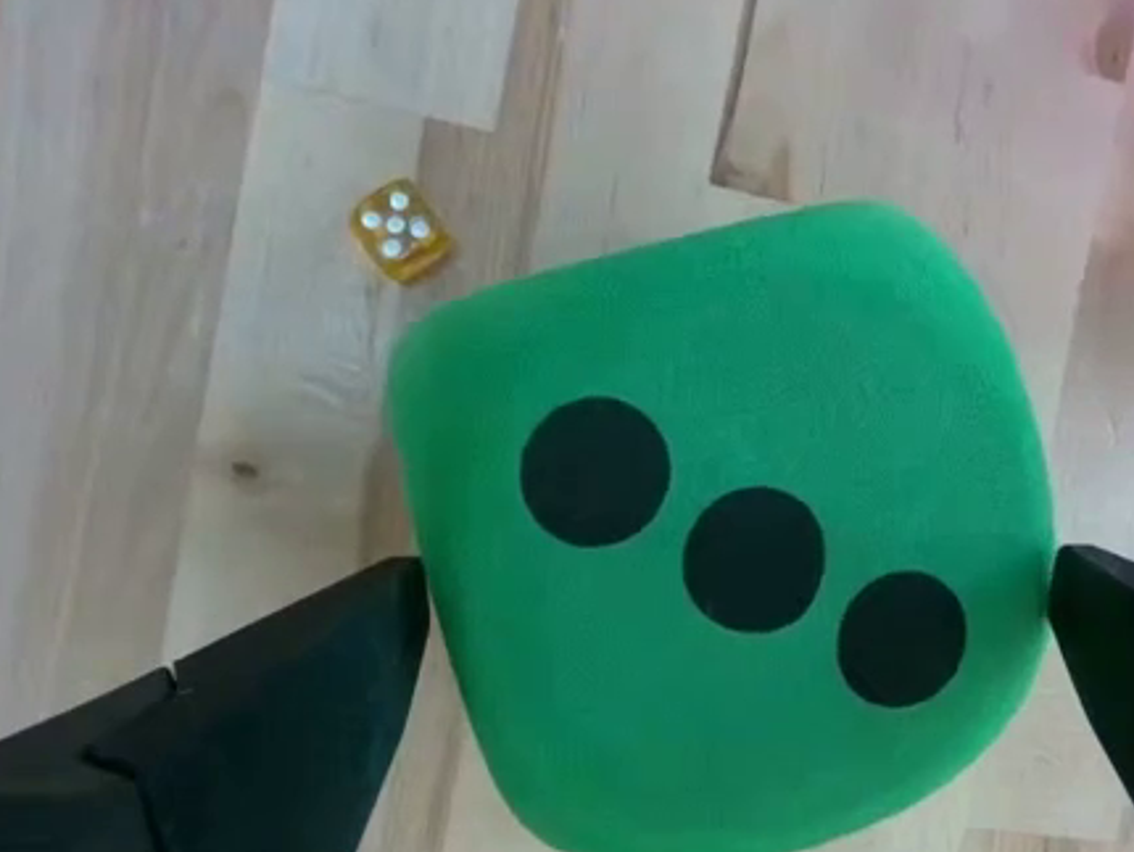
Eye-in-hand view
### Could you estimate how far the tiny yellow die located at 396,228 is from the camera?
Around 155 mm.

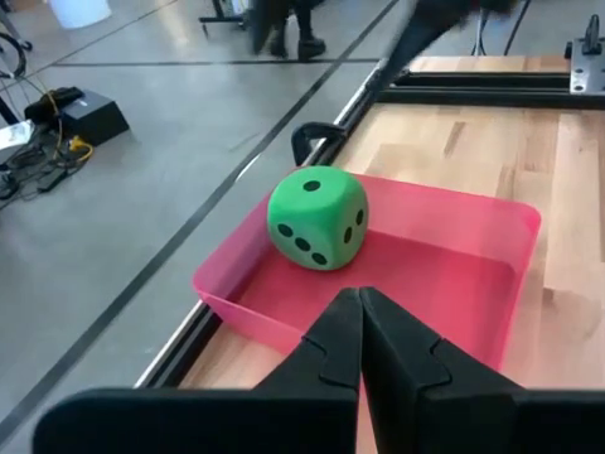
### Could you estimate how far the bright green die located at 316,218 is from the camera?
Around 370 mm.

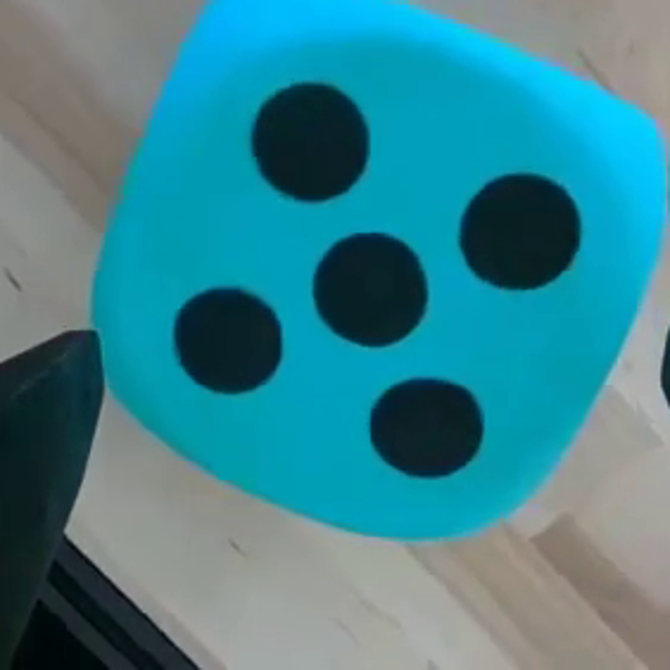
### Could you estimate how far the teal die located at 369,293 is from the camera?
Around 118 mm.

